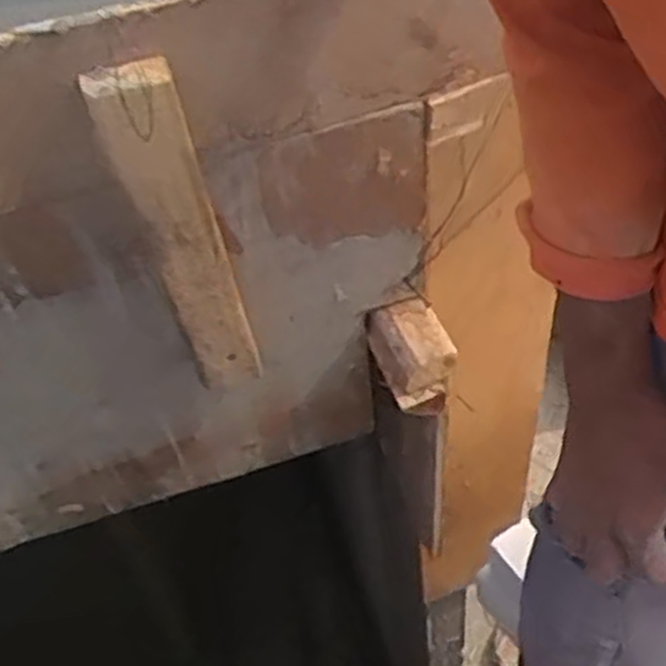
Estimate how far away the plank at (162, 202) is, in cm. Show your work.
Endpoints: (122, 63), (225, 386)
True span ≈ 27.2 cm
Span in the image = sqrt((225 - 122)^2 + (386 - 63)^2) = 339 px
Focal length ≈ 880 px
Depth = focal length * true span / span in the image = 880 * 27.2 / 339 = 70.6 cm
